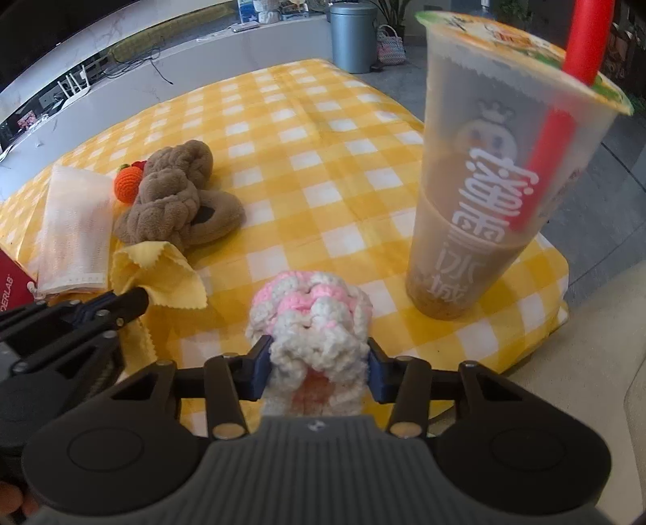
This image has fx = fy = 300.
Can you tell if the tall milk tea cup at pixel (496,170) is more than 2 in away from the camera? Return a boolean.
True
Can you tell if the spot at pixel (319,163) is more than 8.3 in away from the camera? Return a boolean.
True
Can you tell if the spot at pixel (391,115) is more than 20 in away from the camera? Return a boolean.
False
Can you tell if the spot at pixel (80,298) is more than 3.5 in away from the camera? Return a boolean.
True
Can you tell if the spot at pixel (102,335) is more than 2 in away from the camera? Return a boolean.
True
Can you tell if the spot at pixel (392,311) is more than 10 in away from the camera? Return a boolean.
False
